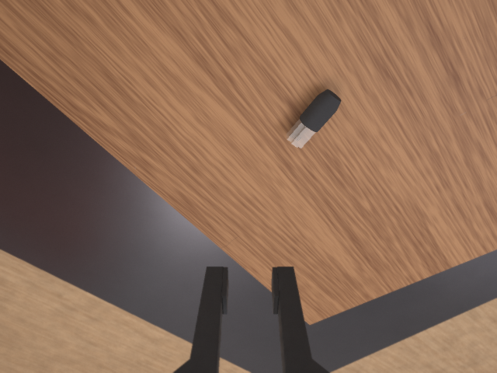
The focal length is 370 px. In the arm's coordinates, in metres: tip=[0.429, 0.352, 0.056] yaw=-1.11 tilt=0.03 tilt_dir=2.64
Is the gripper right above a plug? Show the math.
Plug: pixel (314, 118)
Going straight down, the gripper lands at: (252, 135)
Offset right in the image ≈ 0.037 m
Offset up in the image ≈ 0.018 m
Image right, in the arm's axes = (cos(yaw), sin(yaw)) = (cos(-1.11), sin(-1.11)) = (0.445, -0.896)
Image up, in the arm's axes = (-sin(yaw), cos(yaw)) = (0.896, 0.445)
Move = offset right × image right + offset up × image up = 0.037 × (0.445, -0.896) + 0.018 × (0.896, 0.445) = (0.033, -0.025) m
New position = tip + move = (0.429, 0.352) + (0.033, -0.025) = (0.462, 0.327) m
Distance to move = √(0.033² + (-0.025)²) = 0.041 m
Lined up (within 0.02 m)? 0.041 ≥ 0.02, so no
